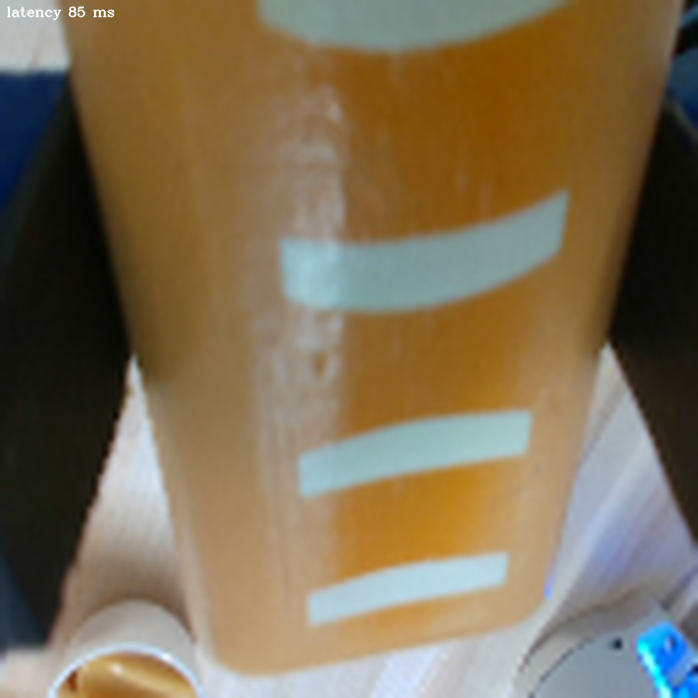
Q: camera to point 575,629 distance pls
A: 52.9 cm
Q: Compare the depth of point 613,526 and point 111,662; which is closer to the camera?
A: point 111,662
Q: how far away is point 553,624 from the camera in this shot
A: 53.5 cm
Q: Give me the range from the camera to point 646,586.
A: 53.8 cm
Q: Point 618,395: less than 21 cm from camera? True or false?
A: false
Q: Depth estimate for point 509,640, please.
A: 53.7 cm
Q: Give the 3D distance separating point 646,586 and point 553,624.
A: 7.7 cm
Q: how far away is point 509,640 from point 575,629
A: 5.0 cm
